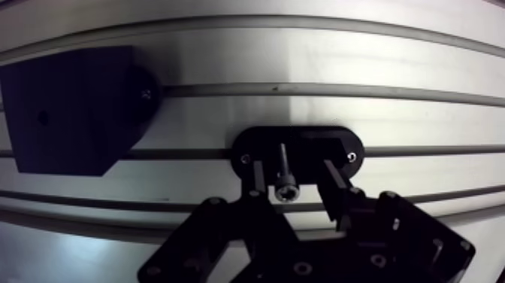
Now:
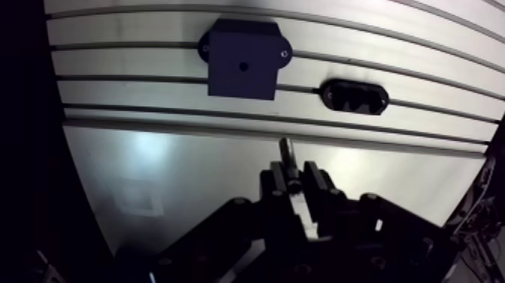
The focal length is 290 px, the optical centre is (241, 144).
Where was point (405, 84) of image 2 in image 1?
[388, 116]
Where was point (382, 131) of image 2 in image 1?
hidden
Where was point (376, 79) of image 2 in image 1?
[331, 116]
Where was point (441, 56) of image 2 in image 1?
[442, 53]
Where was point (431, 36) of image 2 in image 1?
[417, 19]
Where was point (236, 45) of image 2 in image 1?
[29, 82]
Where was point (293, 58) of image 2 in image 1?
[169, 100]
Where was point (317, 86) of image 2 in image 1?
[222, 144]
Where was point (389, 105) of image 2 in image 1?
[366, 160]
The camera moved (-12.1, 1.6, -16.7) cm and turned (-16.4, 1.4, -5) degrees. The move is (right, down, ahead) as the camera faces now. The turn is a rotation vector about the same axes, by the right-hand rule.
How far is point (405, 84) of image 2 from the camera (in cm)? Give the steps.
In image 1: (388, 116)
Lens distortion: too large to triangulate
Depth ~ 36.9 cm
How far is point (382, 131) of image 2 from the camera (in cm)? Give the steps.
In image 1: hidden, so can't triangulate
Depth ~ 42.1 cm
